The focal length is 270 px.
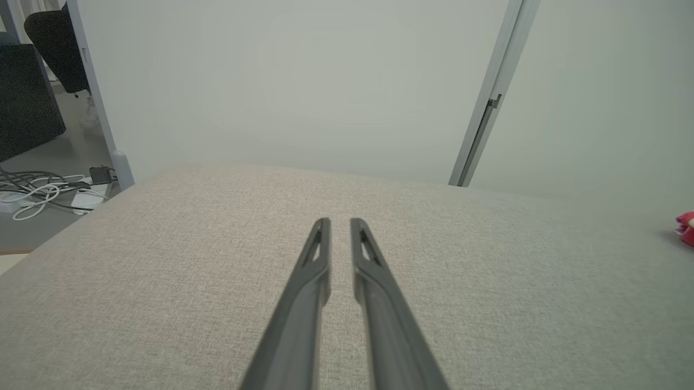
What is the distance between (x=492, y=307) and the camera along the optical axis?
0.760 feet

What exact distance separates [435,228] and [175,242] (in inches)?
11.44

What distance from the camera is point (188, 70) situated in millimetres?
606

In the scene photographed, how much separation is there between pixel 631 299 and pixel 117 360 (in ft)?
1.47

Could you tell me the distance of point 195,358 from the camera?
174mm

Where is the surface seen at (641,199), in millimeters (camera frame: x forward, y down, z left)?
(769, 27, -900)

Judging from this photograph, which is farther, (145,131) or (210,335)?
(145,131)

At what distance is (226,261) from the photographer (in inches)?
9.84

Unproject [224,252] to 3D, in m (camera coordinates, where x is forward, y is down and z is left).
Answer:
(0.260, 0.061, 0.118)

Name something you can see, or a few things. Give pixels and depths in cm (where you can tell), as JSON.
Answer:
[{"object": "power strip", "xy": [88, 199], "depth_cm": 97.8}, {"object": "garment", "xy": [686, 228]}]

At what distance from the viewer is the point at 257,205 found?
344mm

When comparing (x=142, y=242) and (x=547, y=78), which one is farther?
(x=547, y=78)

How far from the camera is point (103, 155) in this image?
1356mm

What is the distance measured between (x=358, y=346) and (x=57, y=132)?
7.164 ft

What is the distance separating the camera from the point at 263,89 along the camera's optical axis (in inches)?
25.00

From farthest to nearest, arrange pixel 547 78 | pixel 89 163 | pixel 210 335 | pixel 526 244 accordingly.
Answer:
1. pixel 89 163
2. pixel 547 78
3. pixel 526 244
4. pixel 210 335

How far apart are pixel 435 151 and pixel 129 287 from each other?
2.230 ft

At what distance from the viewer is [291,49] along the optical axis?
594 millimetres
